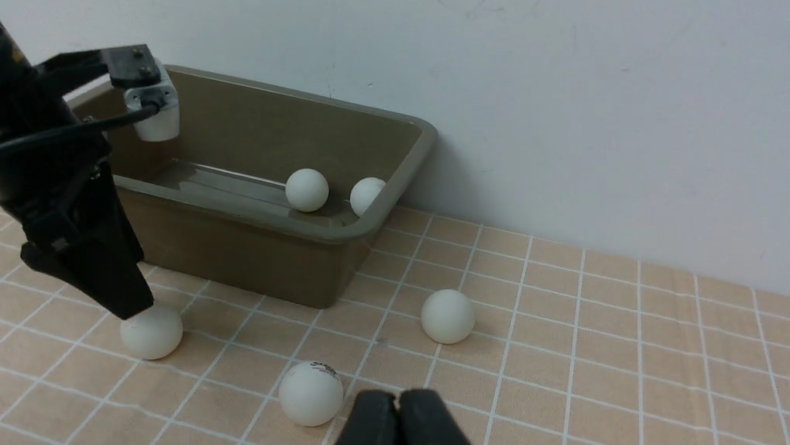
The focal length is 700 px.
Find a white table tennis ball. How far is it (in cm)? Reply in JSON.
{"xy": [309, 395], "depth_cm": 42.5}
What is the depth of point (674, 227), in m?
0.623
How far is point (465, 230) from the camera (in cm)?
66.9
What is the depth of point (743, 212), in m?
0.595
